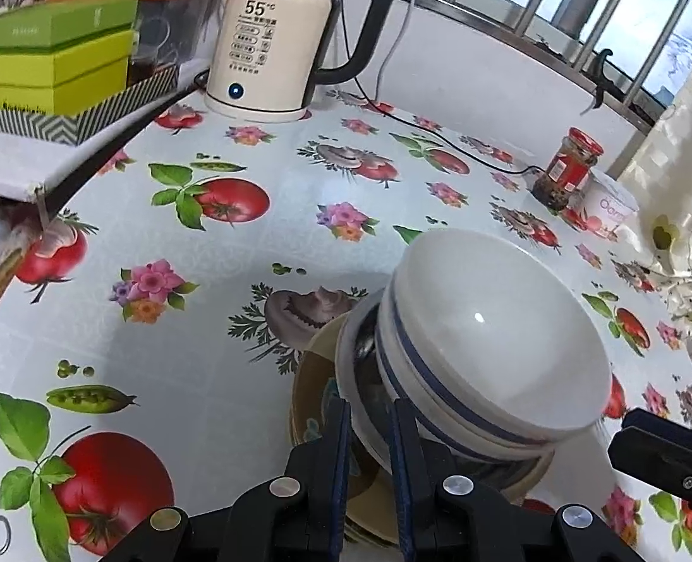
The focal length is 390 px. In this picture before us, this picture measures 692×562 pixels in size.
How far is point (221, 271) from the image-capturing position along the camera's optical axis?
26.8 centimetres

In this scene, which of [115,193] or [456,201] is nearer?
[115,193]

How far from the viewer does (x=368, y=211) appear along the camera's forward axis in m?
0.374

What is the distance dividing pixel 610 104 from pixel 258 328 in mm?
804

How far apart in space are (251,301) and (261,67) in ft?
1.017

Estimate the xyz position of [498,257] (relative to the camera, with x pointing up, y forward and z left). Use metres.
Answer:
(0.013, 0.189, -0.078)

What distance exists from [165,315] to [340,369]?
5.19 inches

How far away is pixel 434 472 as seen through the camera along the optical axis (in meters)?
0.081

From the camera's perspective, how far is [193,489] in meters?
0.163

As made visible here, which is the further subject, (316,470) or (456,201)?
(456,201)

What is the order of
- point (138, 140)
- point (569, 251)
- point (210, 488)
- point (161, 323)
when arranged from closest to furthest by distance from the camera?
point (210, 488)
point (161, 323)
point (138, 140)
point (569, 251)

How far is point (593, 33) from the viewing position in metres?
0.525

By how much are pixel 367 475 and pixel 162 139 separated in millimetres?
380

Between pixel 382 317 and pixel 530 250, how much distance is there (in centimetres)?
35.4

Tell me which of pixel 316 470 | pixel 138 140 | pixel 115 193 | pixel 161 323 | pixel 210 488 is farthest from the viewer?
pixel 138 140

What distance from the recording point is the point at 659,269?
0.619 metres

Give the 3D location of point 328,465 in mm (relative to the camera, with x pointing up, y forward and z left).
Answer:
(-44, 86, 5)

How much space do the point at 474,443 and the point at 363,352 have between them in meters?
0.064

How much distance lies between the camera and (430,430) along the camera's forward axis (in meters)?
0.134

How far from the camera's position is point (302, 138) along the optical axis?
0.452 metres

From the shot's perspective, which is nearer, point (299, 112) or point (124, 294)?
point (124, 294)

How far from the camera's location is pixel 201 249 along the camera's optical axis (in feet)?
0.909

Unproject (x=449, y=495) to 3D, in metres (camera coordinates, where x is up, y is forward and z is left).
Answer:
(-0.045, 0.071, -0.022)
